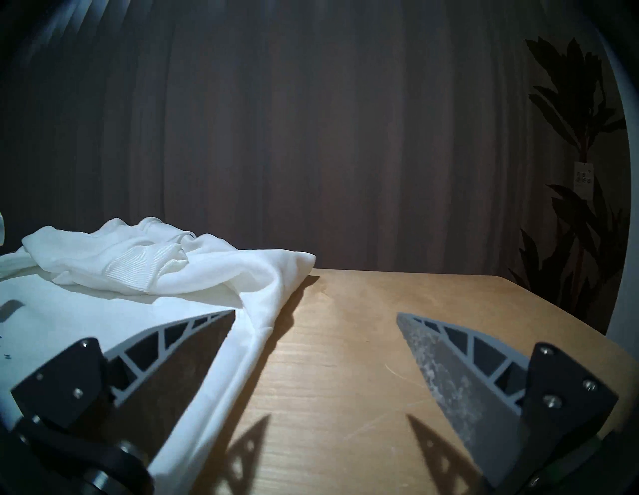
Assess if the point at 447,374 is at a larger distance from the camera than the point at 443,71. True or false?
false
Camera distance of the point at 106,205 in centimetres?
101.8 cm
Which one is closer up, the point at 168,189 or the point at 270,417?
the point at 270,417
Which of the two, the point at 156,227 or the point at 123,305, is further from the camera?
the point at 156,227
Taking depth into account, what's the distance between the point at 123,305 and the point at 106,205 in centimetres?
112.5 cm
